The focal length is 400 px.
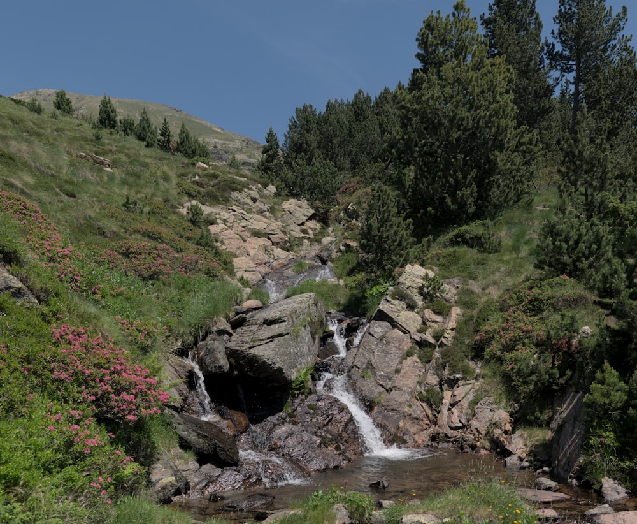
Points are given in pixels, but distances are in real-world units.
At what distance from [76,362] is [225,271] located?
1711 centimetres

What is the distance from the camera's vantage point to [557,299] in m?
14.0

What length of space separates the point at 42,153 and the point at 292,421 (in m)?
25.6

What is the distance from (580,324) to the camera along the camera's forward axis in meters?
11.5

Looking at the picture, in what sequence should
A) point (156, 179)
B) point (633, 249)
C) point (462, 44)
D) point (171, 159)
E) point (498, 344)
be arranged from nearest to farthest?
point (633, 249) → point (498, 344) → point (462, 44) → point (156, 179) → point (171, 159)

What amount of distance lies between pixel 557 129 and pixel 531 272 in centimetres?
2001

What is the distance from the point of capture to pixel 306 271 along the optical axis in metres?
28.4

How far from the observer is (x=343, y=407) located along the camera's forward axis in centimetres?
1447

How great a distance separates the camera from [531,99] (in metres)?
31.7

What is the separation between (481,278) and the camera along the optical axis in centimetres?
1891

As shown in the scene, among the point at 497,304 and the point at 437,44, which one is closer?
the point at 497,304

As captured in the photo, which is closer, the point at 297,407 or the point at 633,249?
the point at 633,249

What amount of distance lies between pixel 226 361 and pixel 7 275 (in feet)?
24.0

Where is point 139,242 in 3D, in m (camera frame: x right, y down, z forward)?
(-9.51, -1.03, 21.09)

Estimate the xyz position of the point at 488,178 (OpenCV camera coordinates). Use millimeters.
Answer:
(10409, -5136, 24391)

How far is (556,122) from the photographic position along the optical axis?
1273 inches

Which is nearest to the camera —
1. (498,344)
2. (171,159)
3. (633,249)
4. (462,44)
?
(633,249)

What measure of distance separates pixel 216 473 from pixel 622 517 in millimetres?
8979

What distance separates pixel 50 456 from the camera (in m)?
6.19

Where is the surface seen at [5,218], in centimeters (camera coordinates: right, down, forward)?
(-1031, -142, 1309)

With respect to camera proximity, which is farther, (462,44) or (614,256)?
(462,44)

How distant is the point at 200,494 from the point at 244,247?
2300cm

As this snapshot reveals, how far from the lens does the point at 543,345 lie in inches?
507
